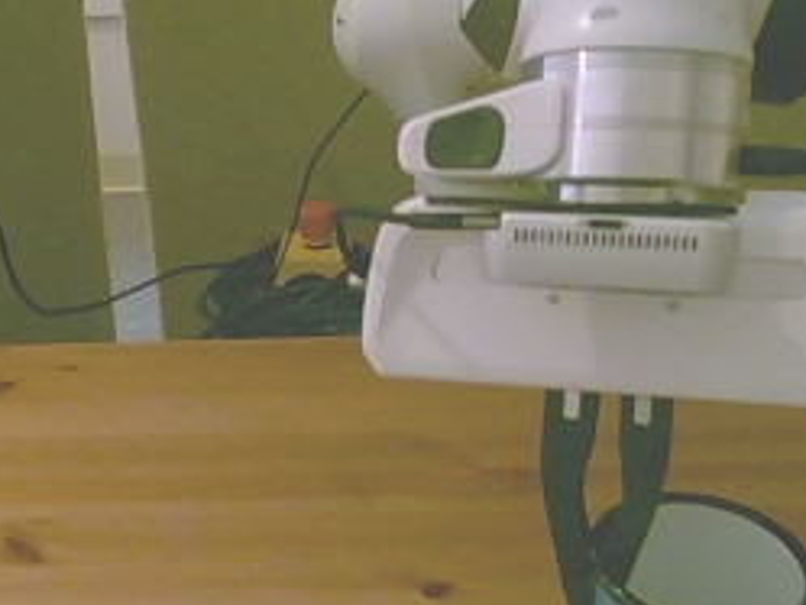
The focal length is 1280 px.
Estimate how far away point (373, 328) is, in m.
0.519
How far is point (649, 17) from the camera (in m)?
0.451
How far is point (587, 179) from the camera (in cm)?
46.4
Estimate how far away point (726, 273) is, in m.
0.476
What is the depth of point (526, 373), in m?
0.503
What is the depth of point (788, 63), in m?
0.547
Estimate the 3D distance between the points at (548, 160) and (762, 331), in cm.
10.1
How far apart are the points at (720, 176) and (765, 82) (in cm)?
12.3
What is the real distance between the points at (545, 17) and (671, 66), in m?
0.054
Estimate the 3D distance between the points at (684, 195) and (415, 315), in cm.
11.1
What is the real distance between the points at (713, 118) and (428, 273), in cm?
12.0
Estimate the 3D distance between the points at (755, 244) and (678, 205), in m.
0.031
